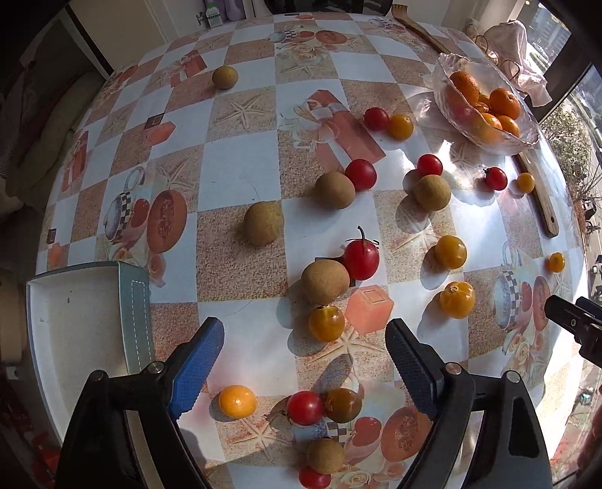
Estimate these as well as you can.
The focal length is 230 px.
- What's the camera's distance to the surface at [205, 191]?
[1] 582 mm
[2] 306 mm
[3] 161 mm
[4] 1106 mm
- 3
- the depth at the surface at [424, 356]?
[1] 75 mm
[2] 37 mm
[3] 153 mm
- 1
- How much distance separates the camera from the surface at [438, 315]?
[1] 257 mm
[2] 485 mm
[3] 136 mm
- 3
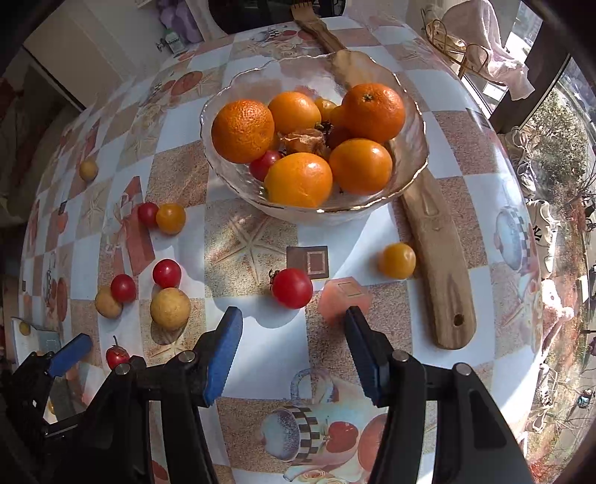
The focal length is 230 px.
- What's the camera's distance to the surface at [137, 188]?
[1] 92 mm
[2] 167 mm
- 2
- the depth at the surface at [371, 347]?
[1] 130 mm
[2] 76 mm
- 2
- How much distance separates the camera from the surface at [427, 322]?
[1] 72 mm
[2] 116 mm
[3] 189 mm
- 2
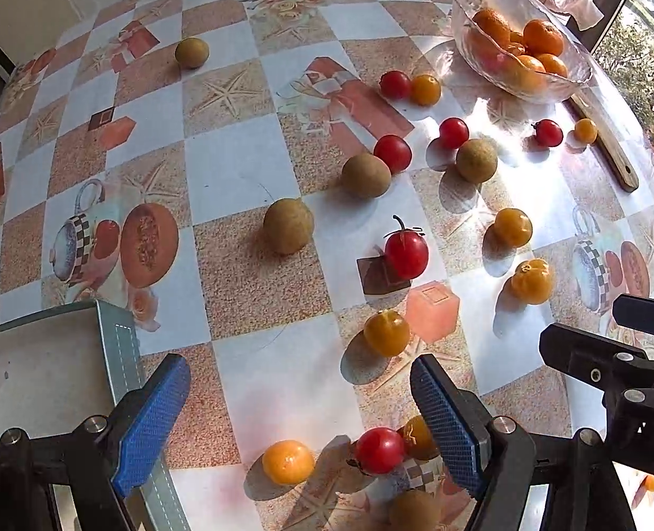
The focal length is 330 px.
- What's the camera's distance to the surface at [283, 491]?
[1] 96 mm
[2] 190 mm
[3] 135 mm
[4] 69 mm
- 3
- the depth at the surface at [319, 354]?
[1] 35 mm
[2] 16 mm
[3] 156 mm
[4] 73 mm
- 3
- How much distance separates the camera from the surface at [129, 268]?
[1] 166 mm
[2] 340 mm
- 1
